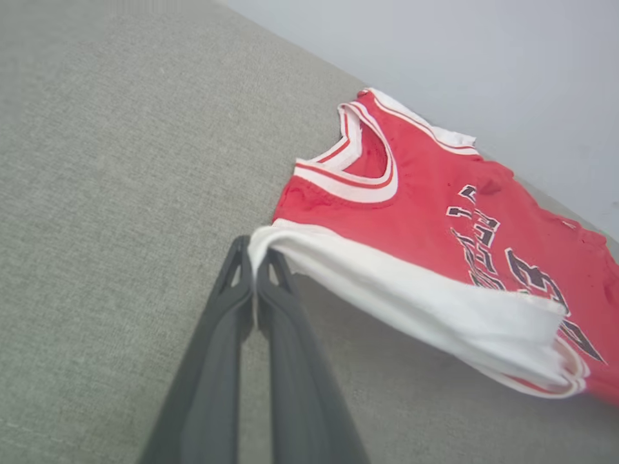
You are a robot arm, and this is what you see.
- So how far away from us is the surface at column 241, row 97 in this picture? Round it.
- Roughly 0.28 metres from the viewpoint.
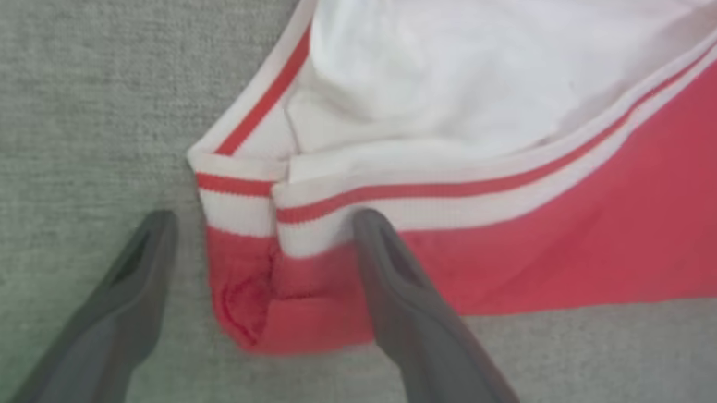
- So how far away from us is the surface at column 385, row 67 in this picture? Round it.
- Roughly 0.11 metres from the viewpoint.
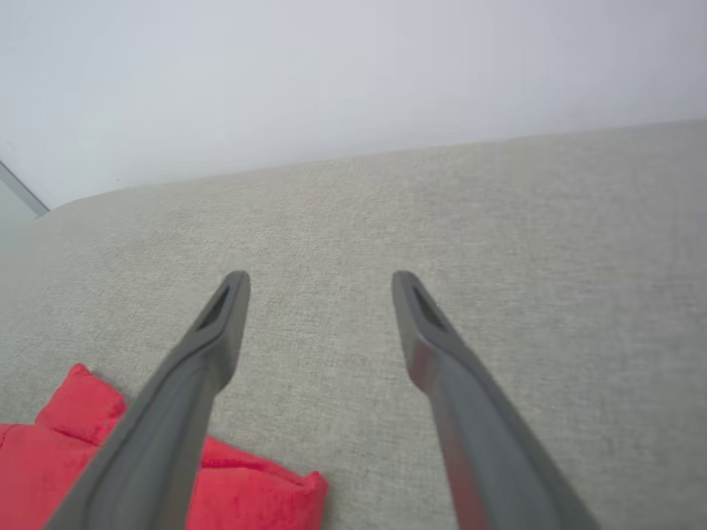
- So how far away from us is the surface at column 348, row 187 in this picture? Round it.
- Roughly 0.36 metres from the viewpoint.
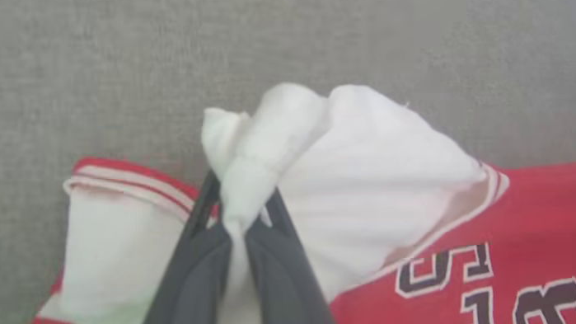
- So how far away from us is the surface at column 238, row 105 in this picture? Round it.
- Roughly 0.19 metres from the viewpoint.
